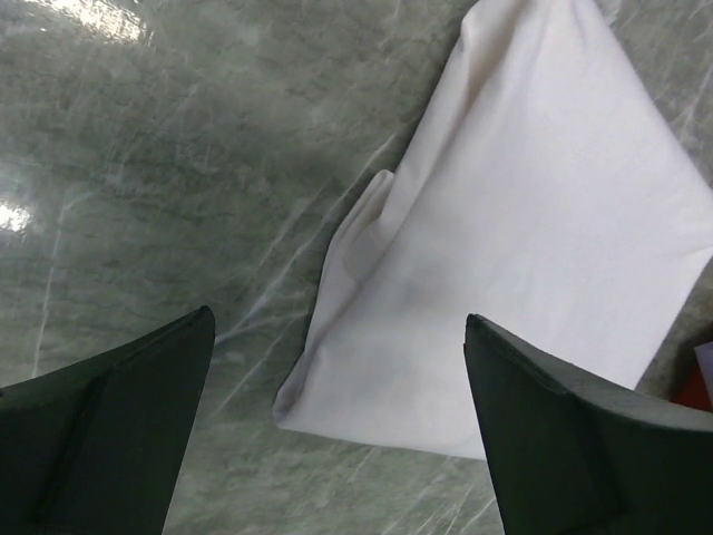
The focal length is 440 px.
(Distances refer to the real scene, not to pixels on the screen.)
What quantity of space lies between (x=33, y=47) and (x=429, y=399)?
212mm

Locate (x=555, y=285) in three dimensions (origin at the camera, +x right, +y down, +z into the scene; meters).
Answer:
(0.108, 0.008, 0.234)

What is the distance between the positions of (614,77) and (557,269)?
9.5 centimetres

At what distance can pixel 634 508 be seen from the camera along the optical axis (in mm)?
62

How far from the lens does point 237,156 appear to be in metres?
0.17

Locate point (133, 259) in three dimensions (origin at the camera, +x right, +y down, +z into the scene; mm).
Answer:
(-83, -4, 162)

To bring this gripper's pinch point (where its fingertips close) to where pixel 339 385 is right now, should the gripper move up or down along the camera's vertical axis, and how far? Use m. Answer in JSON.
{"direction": "down", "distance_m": 0.034}

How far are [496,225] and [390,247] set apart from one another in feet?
0.17

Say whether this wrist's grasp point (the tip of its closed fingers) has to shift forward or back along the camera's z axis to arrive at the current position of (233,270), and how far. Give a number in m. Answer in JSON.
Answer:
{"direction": "forward", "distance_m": 0.032}

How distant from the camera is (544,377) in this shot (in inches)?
3.52

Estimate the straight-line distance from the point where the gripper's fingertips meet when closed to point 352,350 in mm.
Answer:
50

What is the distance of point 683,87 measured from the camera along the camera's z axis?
27.3 centimetres

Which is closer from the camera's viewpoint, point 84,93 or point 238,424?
point 84,93

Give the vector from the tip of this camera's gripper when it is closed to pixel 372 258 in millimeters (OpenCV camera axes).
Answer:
(14, -23, 48)

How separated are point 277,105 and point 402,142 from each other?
0.06 metres

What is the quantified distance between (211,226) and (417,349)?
110 millimetres

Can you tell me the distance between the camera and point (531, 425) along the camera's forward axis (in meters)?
0.09

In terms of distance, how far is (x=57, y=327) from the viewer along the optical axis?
0.16m

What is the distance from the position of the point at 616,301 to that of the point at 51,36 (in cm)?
29.9

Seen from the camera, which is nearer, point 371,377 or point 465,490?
point 371,377

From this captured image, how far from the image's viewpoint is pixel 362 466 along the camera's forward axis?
263mm

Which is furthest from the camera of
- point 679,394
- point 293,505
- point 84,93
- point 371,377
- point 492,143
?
point 679,394

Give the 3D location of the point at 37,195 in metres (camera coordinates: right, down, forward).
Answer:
(-0.104, -0.024, 0.141)

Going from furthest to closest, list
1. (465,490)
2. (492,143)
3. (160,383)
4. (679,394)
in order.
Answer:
(679,394) → (465,490) → (492,143) → (160,383)

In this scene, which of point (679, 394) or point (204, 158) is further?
point (679, 394)

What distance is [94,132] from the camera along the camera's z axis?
0.14m

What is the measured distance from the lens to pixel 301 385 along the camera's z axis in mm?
202
